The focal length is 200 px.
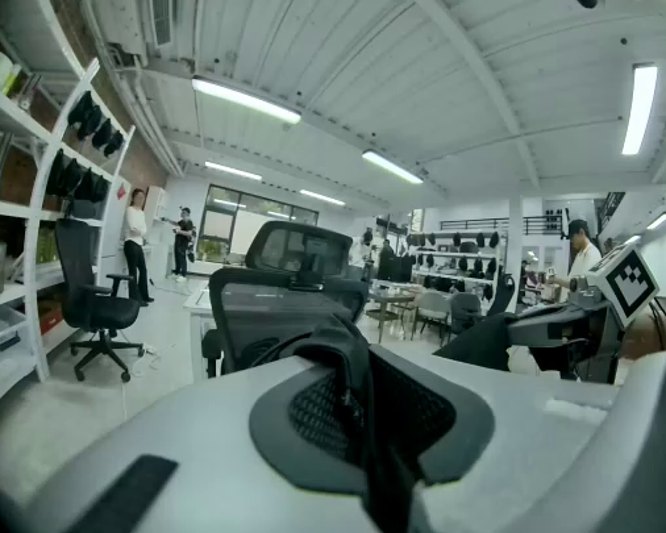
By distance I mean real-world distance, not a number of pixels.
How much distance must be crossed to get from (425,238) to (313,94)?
11.335ft

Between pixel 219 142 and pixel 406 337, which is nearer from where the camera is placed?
pixel 406 337

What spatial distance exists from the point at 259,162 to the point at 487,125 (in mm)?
4305

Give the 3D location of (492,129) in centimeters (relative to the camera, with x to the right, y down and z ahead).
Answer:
(199.1, -173.2, 167.2)

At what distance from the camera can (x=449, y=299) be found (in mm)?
2649

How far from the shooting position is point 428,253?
383.3 cm

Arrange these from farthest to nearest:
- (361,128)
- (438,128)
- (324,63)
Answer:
(361,128), (438,128), (324,63)

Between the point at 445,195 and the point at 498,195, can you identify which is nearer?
the point at 498,195

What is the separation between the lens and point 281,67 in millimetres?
1561

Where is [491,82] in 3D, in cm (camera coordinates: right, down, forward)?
(132.4, -159.8, 95.1)

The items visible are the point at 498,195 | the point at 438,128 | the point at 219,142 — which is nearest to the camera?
the point at 438,128

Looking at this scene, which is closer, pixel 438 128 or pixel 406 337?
pixel 438 128

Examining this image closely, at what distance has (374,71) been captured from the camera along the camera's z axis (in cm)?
143.9

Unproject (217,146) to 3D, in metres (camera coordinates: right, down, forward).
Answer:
(-2.502, -2.408, 3.545)

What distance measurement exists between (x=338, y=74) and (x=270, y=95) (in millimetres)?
1001

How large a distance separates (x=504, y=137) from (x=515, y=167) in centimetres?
93.6

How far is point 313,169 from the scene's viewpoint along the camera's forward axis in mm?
4269

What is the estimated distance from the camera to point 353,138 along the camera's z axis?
2.65 metres

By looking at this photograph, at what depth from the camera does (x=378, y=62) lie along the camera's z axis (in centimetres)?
130.9

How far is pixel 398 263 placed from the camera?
12.538ft

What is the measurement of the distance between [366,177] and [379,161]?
1.59 m

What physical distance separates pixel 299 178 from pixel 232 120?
205.6 cm

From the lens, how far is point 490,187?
3.12 meters
